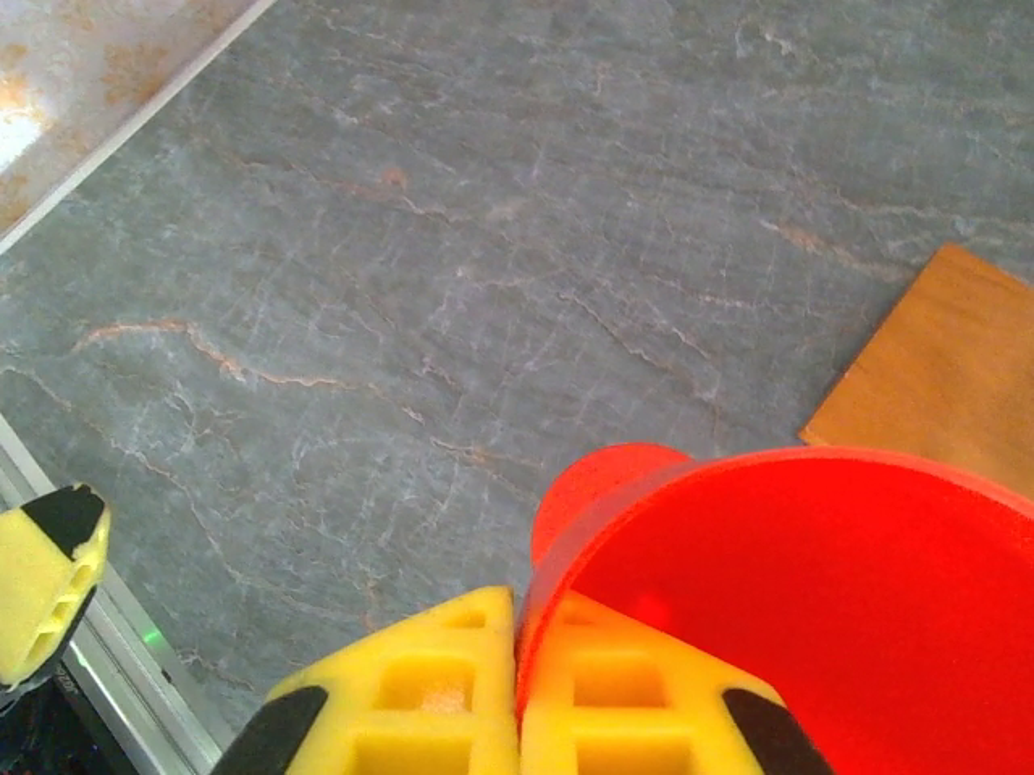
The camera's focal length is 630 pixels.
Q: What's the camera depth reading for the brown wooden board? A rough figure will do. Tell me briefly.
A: About 29 centimeters from the camera.
